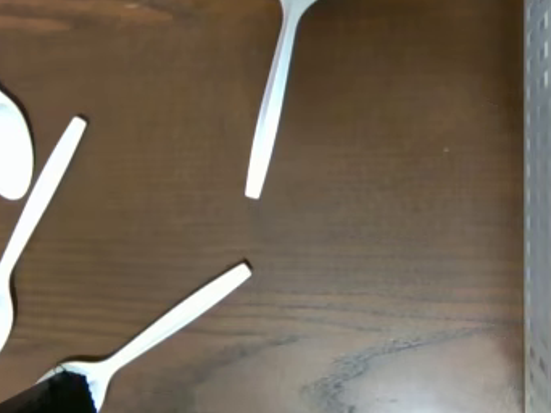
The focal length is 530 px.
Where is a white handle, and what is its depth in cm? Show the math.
Location: (45, 184)
Endpoints: (3, 271), (79, 118)
Size in the image = √((79 − 3)² + (271 − 118)²) = 171 px
Real size ≈ 10.1 cm
Distance = focal length × real size ÷ size in the image = 530 × 10.1 ÷ 171 = 31.3 cm
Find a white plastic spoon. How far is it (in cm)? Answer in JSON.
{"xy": [110, 363], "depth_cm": 30.4}
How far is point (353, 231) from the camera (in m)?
0.29
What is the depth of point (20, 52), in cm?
30.1
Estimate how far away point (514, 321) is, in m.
0.29
